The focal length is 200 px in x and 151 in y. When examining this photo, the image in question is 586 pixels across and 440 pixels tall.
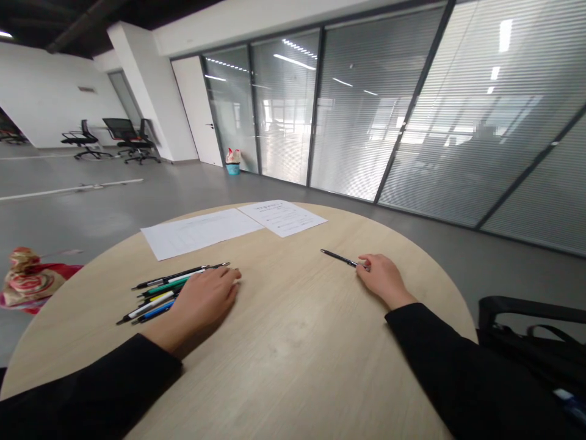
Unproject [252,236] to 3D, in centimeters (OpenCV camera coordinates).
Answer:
(-12.2, 6.7, 60.9)

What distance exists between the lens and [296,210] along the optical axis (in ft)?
2.544

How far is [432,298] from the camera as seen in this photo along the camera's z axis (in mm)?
398

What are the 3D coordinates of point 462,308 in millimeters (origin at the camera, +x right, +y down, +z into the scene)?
(348, 240, 376)

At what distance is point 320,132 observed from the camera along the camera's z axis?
2703 mm

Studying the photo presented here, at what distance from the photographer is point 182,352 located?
0.950 feet

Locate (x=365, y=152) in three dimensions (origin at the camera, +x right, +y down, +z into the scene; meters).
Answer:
(2.004, -2.465, 5.217)

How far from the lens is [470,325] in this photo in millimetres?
337

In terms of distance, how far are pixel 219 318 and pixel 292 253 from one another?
25.2 centimetres

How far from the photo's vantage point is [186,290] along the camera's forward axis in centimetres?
33.8

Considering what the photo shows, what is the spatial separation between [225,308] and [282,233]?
1.065 feet

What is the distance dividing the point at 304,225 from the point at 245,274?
0.970 feet

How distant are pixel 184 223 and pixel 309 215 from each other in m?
0.425

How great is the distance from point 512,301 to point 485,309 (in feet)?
0.264

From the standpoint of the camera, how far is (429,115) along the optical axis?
654.1 centimetres

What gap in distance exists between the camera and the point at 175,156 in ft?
16.900

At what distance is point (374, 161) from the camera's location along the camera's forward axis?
4.514 meters
